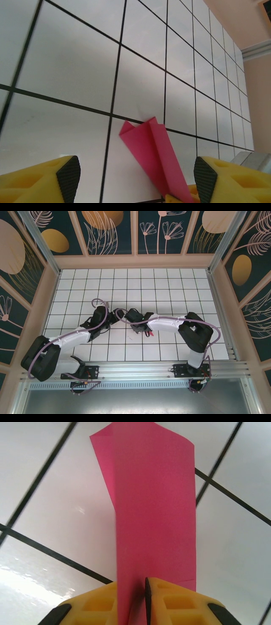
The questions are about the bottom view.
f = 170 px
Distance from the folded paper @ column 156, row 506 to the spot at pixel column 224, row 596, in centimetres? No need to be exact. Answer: 9 cm
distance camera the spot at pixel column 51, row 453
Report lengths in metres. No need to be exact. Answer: 0.11 m
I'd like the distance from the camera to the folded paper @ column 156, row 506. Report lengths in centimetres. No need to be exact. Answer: 11 cm
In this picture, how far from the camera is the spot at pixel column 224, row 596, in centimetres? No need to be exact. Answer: 13 cm
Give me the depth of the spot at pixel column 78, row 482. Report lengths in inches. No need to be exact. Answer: 4 in
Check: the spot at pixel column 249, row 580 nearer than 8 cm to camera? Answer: No
